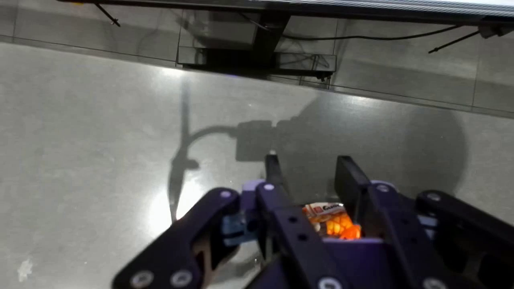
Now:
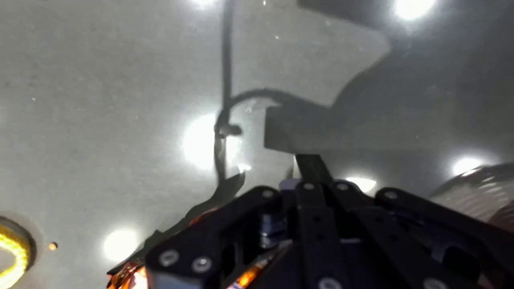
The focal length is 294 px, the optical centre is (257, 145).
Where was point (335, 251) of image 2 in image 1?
on the gripper
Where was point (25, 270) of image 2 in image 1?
out of view
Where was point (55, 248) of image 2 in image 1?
out of view
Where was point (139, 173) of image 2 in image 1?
out of view
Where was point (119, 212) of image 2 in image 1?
out of view
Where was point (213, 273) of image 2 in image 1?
on the gripper
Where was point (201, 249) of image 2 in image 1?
on the gripper
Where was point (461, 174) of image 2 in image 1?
out of view
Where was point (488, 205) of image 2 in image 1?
out of view
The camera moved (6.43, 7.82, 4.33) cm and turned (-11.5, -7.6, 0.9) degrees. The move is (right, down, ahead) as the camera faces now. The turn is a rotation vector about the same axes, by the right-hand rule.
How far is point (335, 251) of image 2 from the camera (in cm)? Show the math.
Same point in image 1: it moves with the camera, so can't triangulate
Estimated depth ≈ 8.1 cm
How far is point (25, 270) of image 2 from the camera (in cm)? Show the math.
Same point in image 1: out of view, so can't triangulate
Estimated depth ≈ 24.7 cm
